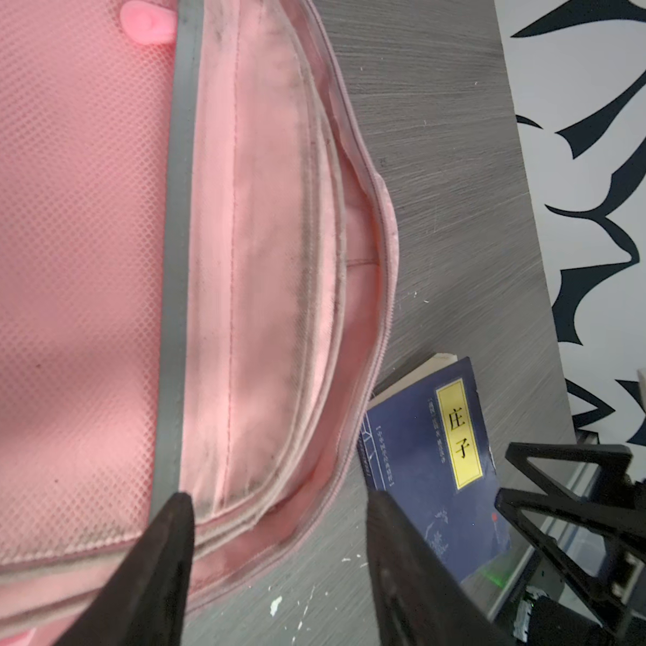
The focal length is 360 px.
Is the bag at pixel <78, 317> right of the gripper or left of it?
left
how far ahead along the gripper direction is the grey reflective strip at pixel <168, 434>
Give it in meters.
0.037 meters
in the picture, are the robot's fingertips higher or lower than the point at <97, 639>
higher
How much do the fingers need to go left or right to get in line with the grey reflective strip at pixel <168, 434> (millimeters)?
37 millimeters left
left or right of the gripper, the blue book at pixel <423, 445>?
right
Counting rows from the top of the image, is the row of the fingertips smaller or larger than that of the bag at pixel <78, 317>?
larger
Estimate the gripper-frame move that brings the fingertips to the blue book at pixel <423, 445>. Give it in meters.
0.130 meters right, then 0.150 meters down, then 0.167 meters forward
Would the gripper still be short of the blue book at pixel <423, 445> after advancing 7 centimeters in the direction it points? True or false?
true
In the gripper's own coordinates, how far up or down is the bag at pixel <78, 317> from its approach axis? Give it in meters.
0.032 meters up
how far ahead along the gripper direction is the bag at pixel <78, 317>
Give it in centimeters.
4.6 centimeters
